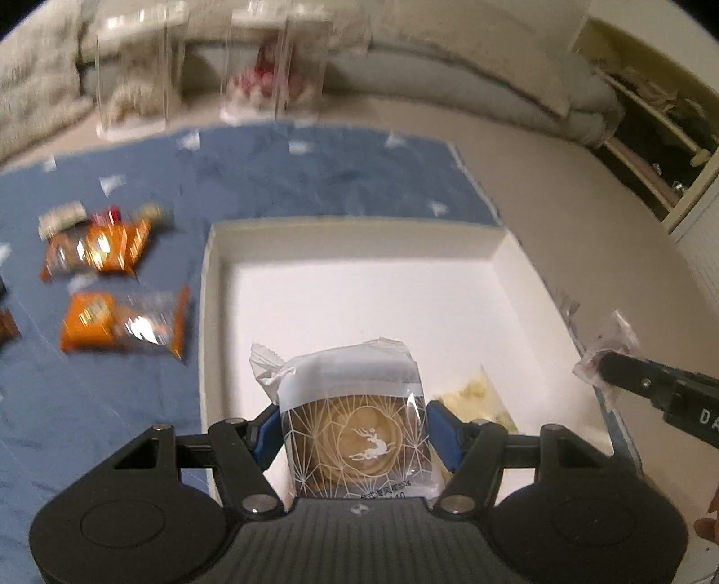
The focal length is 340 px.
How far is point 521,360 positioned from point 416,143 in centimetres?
42.0

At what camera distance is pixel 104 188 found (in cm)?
32.0

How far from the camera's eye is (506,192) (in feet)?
1.821

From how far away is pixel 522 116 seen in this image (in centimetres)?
83.7

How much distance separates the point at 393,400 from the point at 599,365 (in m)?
0.125

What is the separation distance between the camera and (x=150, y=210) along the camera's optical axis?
0.286 metres

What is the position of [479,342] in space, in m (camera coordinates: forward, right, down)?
(0.323, 0.121, 0.016)

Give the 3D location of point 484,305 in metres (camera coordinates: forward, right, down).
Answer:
(0.354, 0.139, -0.024)

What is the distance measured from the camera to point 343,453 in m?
0.123

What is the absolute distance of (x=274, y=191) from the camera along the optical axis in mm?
373

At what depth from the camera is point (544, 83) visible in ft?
2.448

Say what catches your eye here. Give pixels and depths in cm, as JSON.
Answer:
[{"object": "wrapped pastry", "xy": [355, 418], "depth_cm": 13.0}, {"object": "blue quilted mat", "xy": [315, 180], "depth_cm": 40.2}, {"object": "shallow white box", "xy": [351, 234], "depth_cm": 31.6}, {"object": "pale yellow snack bag", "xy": [483, 395], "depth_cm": 24.9}]

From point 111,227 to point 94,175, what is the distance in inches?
7.04

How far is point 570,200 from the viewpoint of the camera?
64.3cm

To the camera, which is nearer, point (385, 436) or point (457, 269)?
point (385, 436)

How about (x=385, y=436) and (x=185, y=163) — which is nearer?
(x=385, y=436)

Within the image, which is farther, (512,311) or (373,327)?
(512,311)

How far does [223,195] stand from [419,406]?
0.339 metres
